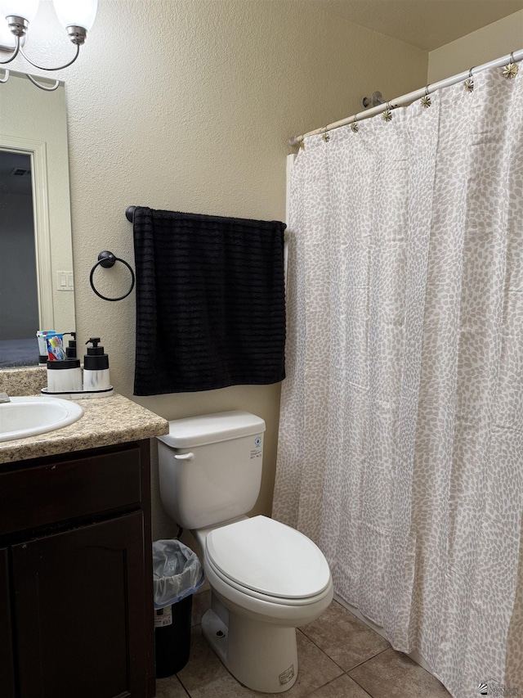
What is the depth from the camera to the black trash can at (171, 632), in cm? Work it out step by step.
Edge pixels: (174, 603), (173, 675)
Real size across the view ≈ 24.0 cm
Apparent size = √((174 − 173)² + (675 − 603)²) = 72 px
Focal length ≈ 480 px
Depth = focal length × real size / apparent size = 480 × 24.0 / 72 = 160.0 cm
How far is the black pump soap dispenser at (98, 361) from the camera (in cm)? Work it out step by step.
Edge pixels: (97, 337), (97, 391)
Real size across the view ≈ 17.7 cm
Apparent size = 391 − 337 = 54 px
Depth = focal length × real size / apparent size = 480 × 17.7 / 54 = 157.3 cm
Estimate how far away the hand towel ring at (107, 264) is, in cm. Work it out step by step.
Edge pixels: (109, 250), (109, 302)
Real size across the view ≈ 17.7 cm
Apparent size = 302 − 250 = 52 px
Depth = focal length × real size / apparent size = 480 × 17.7 / 52 = 163.4 cm
